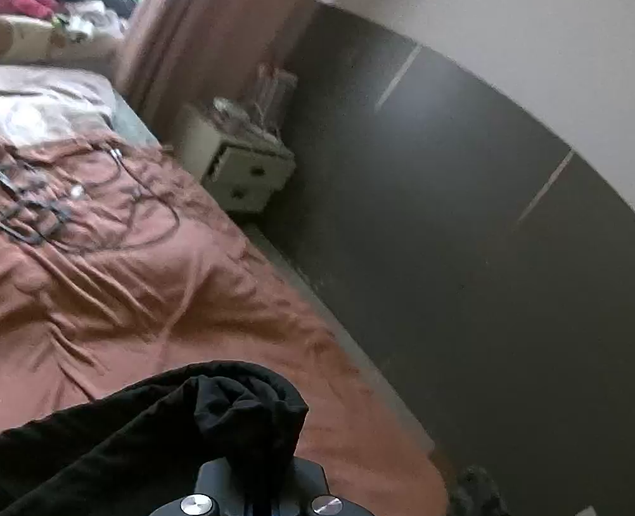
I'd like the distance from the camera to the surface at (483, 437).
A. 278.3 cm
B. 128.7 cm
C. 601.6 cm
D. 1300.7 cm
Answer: B
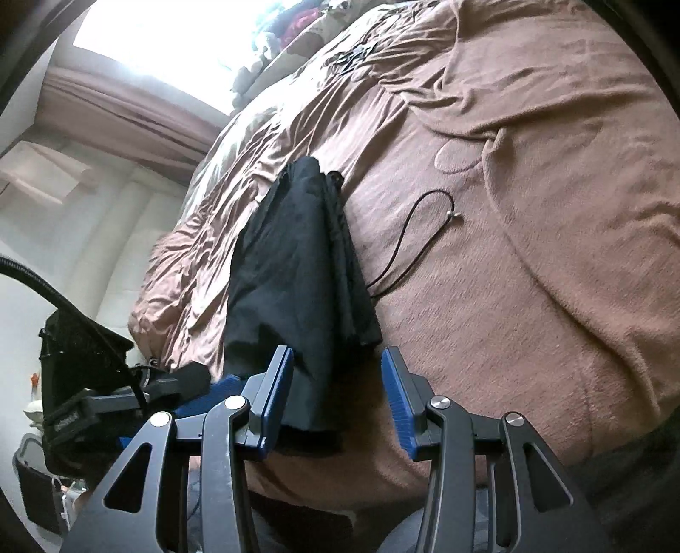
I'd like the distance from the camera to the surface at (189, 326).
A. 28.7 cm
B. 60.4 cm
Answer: B
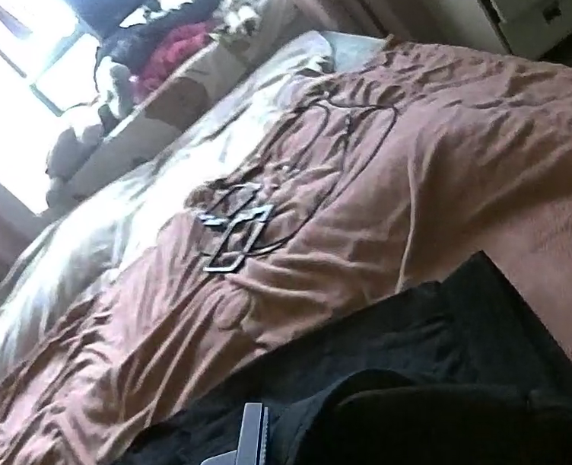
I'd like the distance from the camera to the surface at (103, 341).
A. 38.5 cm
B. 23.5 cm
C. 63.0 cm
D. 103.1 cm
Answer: C
